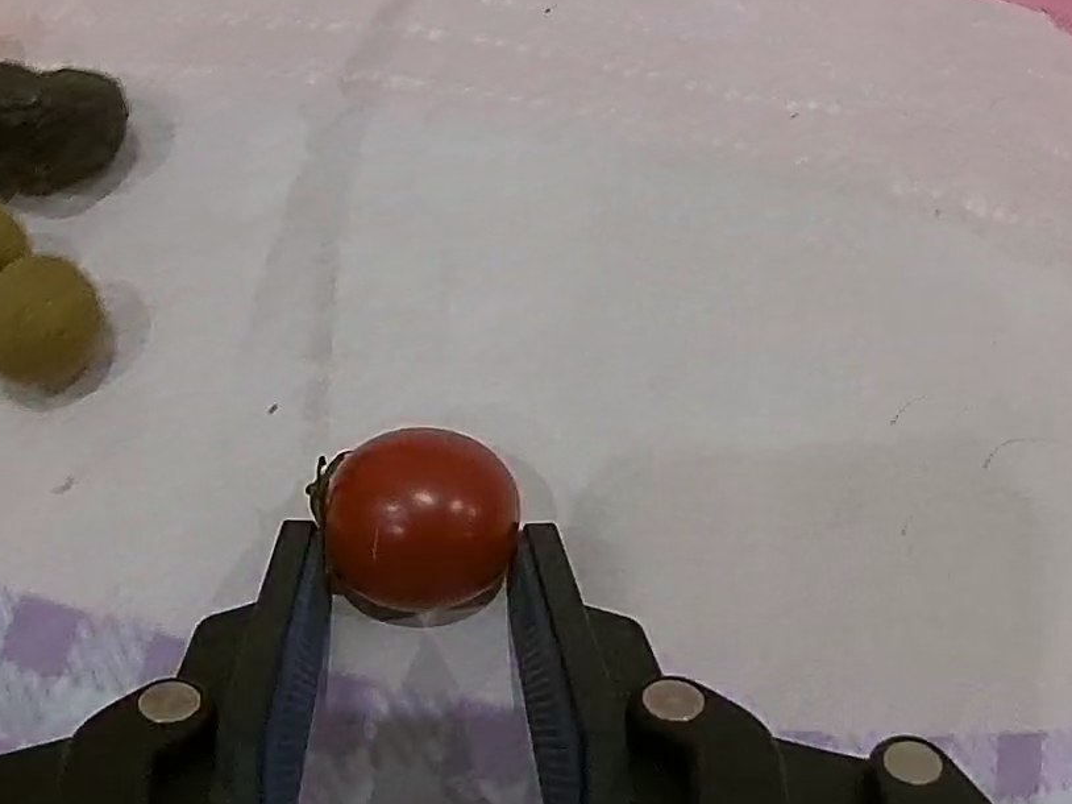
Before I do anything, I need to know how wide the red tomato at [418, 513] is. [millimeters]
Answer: About 28 millimeters.
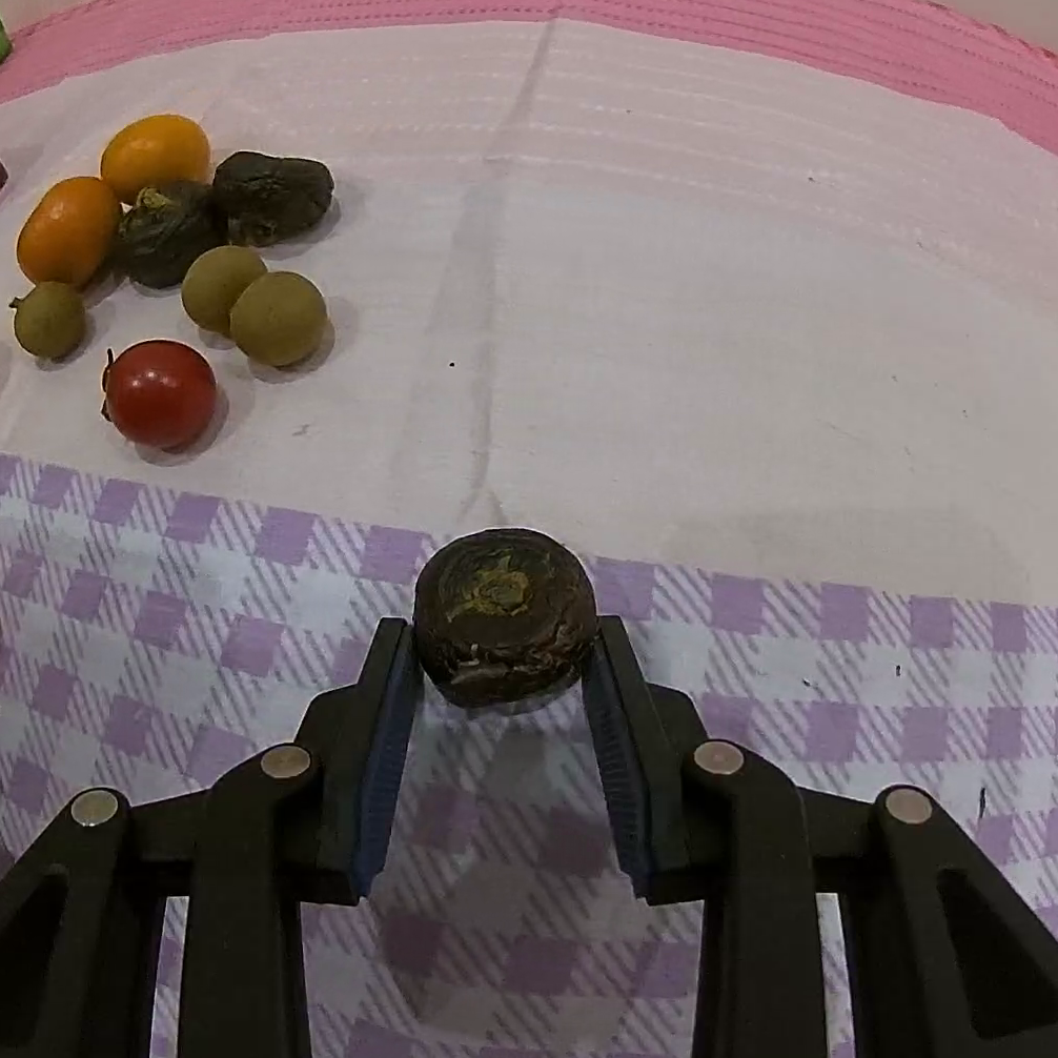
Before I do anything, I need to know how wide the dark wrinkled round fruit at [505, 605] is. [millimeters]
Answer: About 32 millimeters.
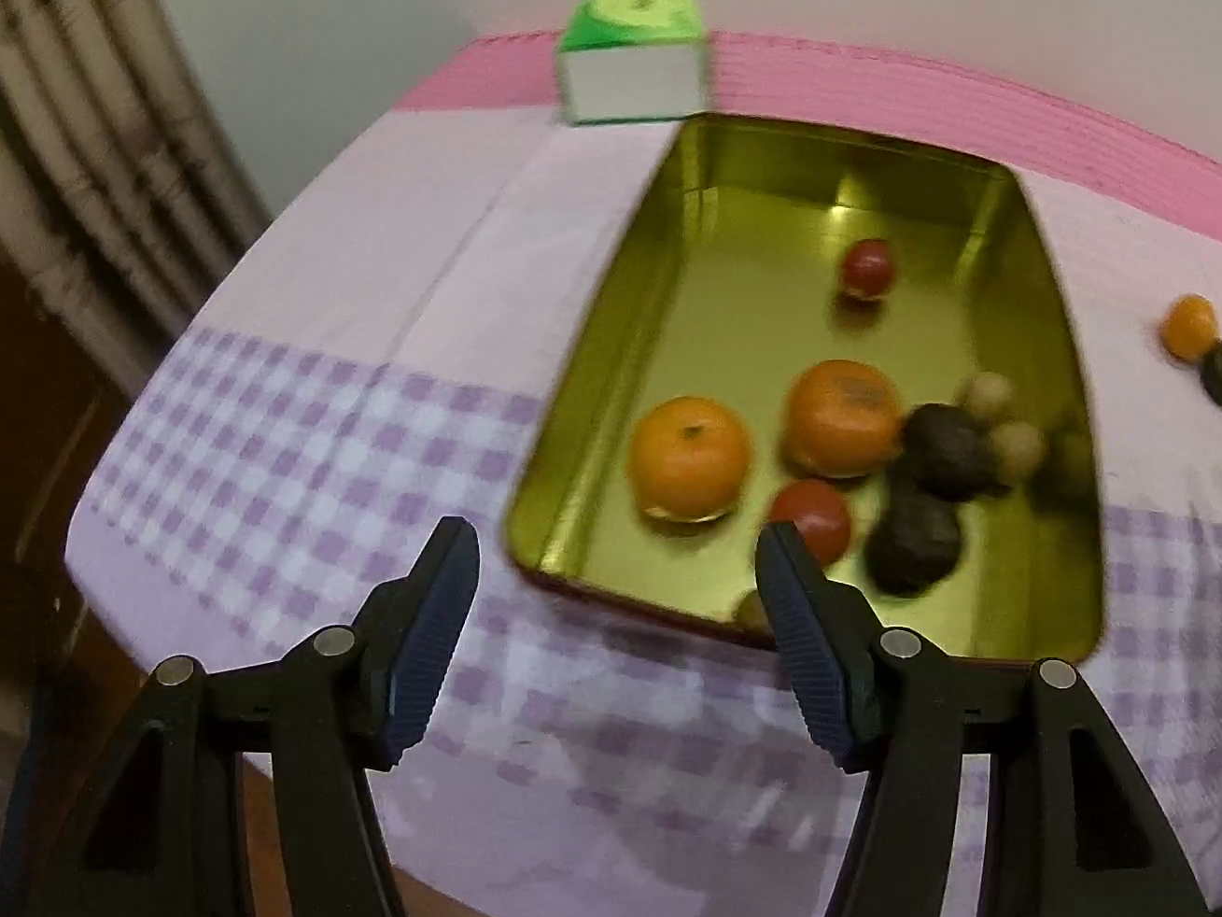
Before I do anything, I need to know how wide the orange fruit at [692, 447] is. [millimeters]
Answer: About 39 millimeters.
